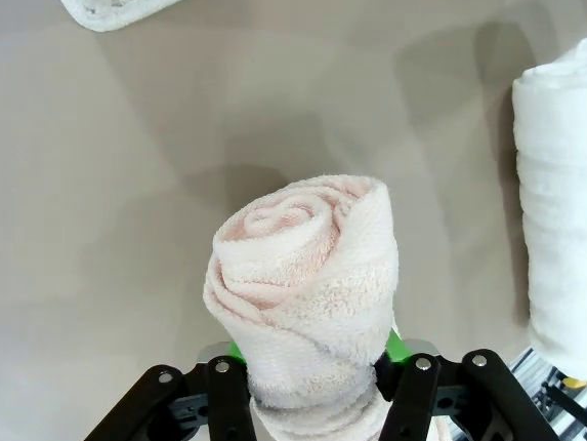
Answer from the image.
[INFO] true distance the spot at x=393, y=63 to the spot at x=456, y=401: 13.8 cm
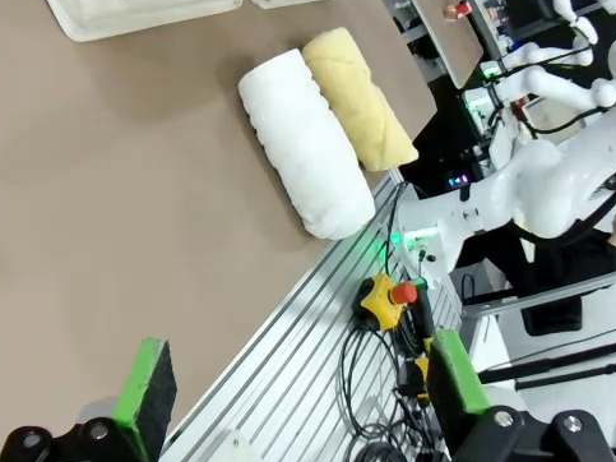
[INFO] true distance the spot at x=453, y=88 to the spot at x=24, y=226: 186.1 cm
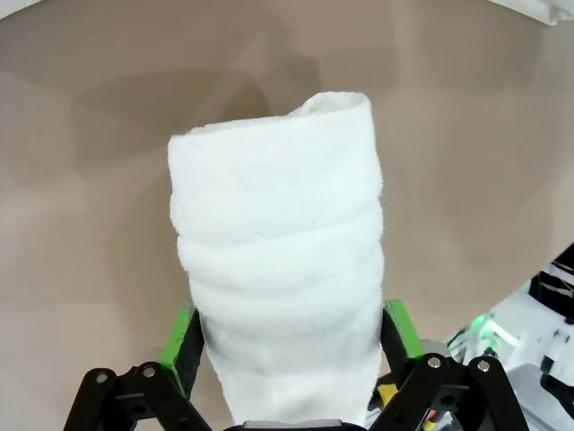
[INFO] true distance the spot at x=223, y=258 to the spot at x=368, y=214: 5.4 cm
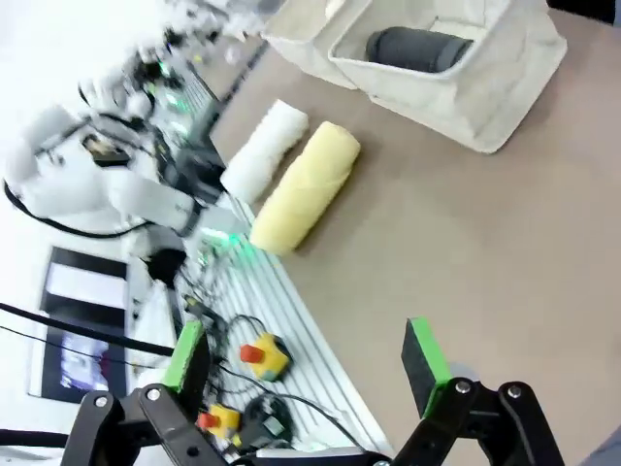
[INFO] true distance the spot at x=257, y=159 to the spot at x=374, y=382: 45.6 cm
